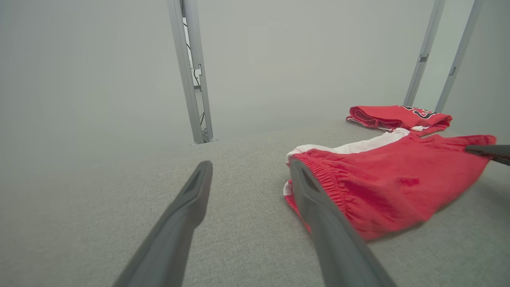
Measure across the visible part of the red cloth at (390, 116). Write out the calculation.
Physical size: about 24.9 cm
Edge pixels: (349, 110), (447, 126)
Apparent size = sqrt((447 - 349)^2 + (126 - 110)^2) = 99 px
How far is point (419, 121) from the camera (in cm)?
44.8
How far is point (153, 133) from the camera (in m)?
0.649
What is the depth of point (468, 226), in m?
0.219
